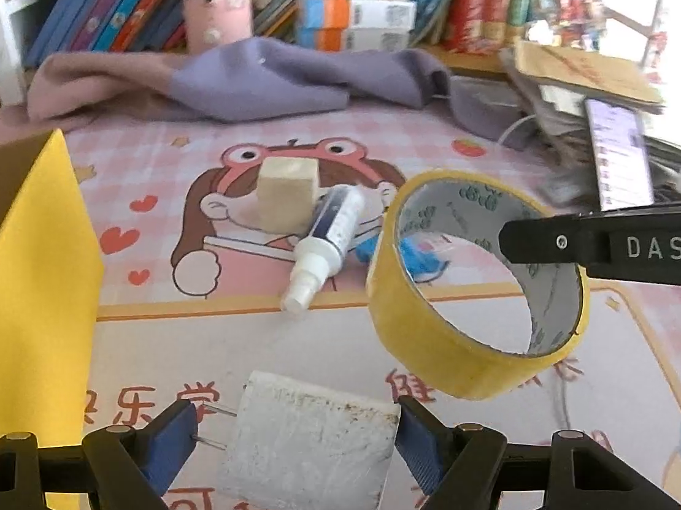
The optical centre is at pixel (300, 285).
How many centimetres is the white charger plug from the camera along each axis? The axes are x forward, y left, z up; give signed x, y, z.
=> (12.3, -0.3, -4.5)
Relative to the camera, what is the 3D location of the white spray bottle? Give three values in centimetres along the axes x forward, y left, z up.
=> (28.9, -1.8, 3.1)
